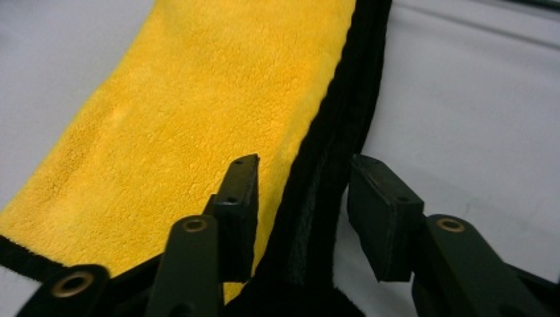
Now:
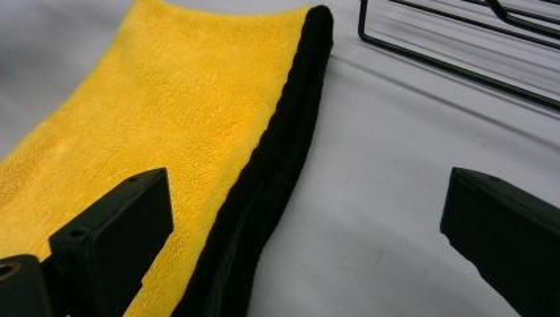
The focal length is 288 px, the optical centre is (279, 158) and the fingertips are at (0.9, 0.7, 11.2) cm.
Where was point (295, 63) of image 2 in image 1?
[358, 5]
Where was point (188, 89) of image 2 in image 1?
[240, 45]
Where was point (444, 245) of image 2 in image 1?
[542, 196]
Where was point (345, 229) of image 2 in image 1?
[425, 182]
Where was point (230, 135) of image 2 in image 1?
[291, 90]
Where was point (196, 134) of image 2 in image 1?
[254, 90]
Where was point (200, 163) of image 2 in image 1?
[262, 120]
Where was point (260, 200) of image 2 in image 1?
[334, 152]
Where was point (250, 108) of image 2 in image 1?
[309, 61]
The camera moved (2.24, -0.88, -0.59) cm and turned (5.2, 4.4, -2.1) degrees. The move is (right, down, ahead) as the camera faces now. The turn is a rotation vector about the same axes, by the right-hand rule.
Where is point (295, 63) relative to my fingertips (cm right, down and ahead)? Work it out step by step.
Match in image 1: (358, 5)
Lens distortion: small
Without the rotation = (358, 5) rotated by (-5.2, -4.4, 2.1) degrees = (337, 42)
Disparity in x = 337 - 295 = 42 px
Pixels from centre = 337 - 279 = 58 px
Depth = (focal length * move right - pixels from centre * move ahead) / disparity = (288 * 2.24 - 58 * (-0.59)) / 42 = (645.12 - (-34.22)) / 42 = 679.34 / 42 = 16.2 cm
Right of the camera = (x - centre x) * depth / focal length = (295 - 279) * 16.2 / 288 = 0.9 cm
Down from the camera = (y - centre y) * depth / focal length = (63 - 158) * 16.2 / 288 = -5.3 cm
Offset = (right, down, depth) - fingertips = (0.9, -5.3, 16.2) - (0.9, 0.7, 11.2) = (0.0, -6.0, 5.0) cm
Would the fingertips close on that exact spot? no
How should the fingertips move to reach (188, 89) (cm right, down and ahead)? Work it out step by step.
Match in image 1: (240, 45)
Lens distortion: small
Without the rotation = (240, 45) rotated by (-5.2, -4.4, 2.1) degrees = (222, 71)
Disparity in x = 222 - 188 = 34 px
Pixels from centre = 222 - 279 = -57 px
Depth = (focal length * move right - pixels from centre * move ahead) / disparity = (288 * 2.24 - (-57) * (-0.59)) / 34 = (645.12 - 33.63) / 34 = 611.49 / 34 = 18.0 cm
Right of the camera = (x - centre x) * depth / focal length = (188 - 279) * 18.0 / 288 = -5.7 cm
Down from the camera = (y - centre y) * depth / focal length = (89 - 158) * 18.0 / 288 = -4.3 cm
Offset = (right, down, depth) - fingertips = (-5.7, -4.3, 18.0) - (0.9, 0.7, 11.2) = (-6.6, -5.0, 6.8) cm
Would the fingertips close on that exact spot? no
